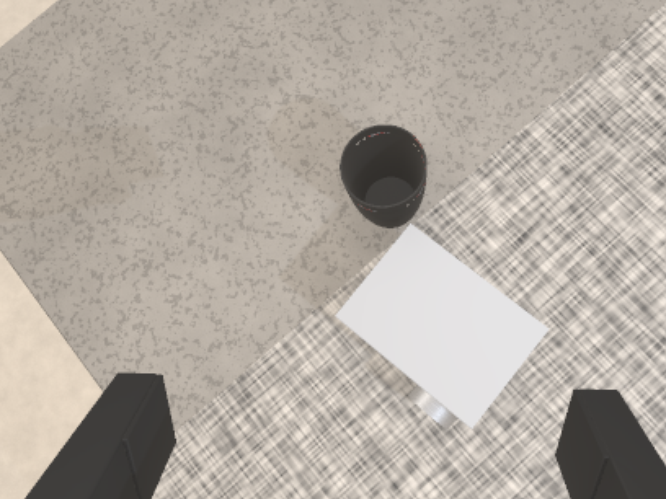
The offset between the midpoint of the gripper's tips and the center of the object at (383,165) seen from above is 12 cm.
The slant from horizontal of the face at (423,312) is 0°.
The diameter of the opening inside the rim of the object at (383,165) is 5 cm.
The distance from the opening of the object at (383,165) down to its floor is 7 cm.
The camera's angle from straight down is 15°.
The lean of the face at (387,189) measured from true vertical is 90°.
